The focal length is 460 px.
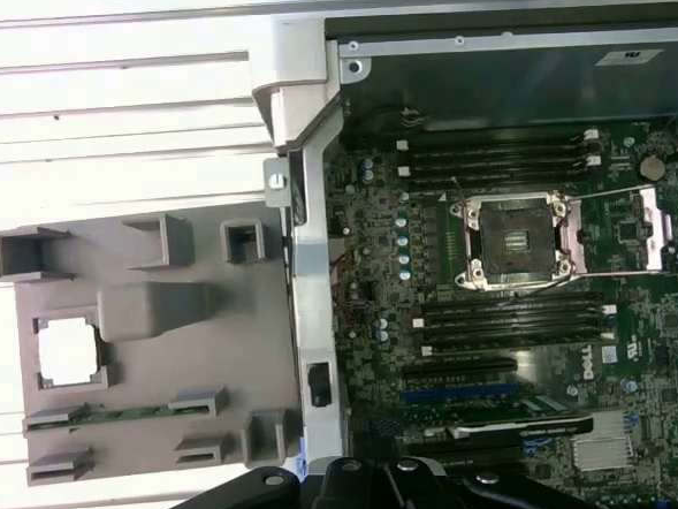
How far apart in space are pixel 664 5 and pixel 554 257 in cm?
18.7

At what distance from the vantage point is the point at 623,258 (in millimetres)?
362

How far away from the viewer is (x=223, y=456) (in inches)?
13.58

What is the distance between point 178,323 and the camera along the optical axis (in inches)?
11.12

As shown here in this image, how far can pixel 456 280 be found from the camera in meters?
0.358

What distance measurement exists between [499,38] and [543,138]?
17.3 centimetres

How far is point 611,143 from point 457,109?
0.141 meters

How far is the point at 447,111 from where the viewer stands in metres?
0.330

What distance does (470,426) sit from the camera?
0.937 feet

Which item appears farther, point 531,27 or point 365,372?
point 365,372

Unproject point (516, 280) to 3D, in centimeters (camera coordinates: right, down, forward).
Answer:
(14.0, 2.1, 35.7)

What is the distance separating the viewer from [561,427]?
28.4cm

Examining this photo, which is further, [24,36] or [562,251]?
[24,36]

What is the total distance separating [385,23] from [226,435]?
1.022 ft

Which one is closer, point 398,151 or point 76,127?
point 398,151

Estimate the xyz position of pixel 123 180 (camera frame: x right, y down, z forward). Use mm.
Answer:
(-178, -61, 377)

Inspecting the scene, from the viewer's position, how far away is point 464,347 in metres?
0.355

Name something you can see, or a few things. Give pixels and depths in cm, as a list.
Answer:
- cpu [69, 354]: 34.8 cm
- socket [517, 243]: 35.7 cm
